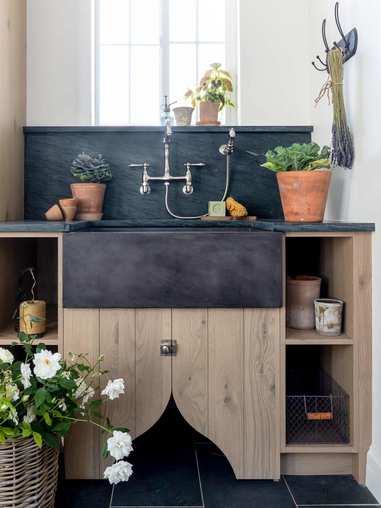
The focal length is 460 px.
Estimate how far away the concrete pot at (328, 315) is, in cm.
159.9
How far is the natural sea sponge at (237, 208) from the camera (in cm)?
209.8
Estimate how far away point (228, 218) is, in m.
2.115
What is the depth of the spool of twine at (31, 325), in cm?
157.9
